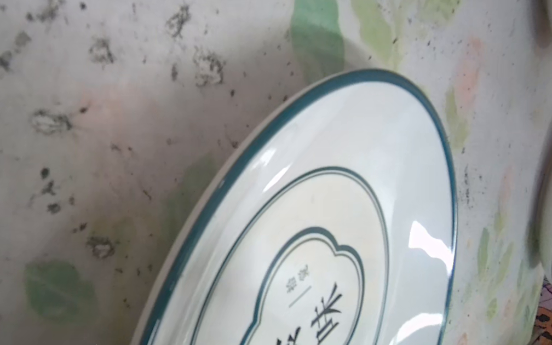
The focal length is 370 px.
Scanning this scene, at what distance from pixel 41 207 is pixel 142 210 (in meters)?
0.027

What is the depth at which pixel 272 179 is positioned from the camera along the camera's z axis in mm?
119

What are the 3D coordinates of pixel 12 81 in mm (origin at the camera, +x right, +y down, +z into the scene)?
(-55, -18, 68)

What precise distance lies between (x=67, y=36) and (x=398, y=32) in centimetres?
15.7

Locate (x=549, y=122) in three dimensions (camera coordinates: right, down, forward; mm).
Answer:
(288, -49, 480)

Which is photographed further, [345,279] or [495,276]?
[495,276]

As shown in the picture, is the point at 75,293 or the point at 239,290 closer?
the point at 75,293

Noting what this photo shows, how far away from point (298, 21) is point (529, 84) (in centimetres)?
33.1

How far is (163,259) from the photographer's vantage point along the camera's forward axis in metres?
0.104

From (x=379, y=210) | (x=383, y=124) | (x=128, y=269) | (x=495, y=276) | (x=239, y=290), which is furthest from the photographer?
(x=495, y=276)

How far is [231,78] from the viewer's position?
0.115 metres

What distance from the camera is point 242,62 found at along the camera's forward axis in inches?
4.63

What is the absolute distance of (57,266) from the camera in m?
0.080

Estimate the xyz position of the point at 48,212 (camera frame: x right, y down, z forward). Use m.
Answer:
(-0.053, 0.009, 0.077)

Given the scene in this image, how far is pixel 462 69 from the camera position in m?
0.261

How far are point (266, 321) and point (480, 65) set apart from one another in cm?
23.2

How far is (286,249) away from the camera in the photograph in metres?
0.137

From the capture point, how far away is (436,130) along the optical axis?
0.593 feet

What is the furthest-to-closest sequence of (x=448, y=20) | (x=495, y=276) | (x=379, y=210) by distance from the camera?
(x=495, y=276), (x=448, y=20), (x=379, y=210)

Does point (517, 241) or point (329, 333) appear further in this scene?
point (517, 241)

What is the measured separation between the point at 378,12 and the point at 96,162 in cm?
14.0

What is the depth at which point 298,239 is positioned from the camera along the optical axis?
0.141m

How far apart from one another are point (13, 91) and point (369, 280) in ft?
0.547
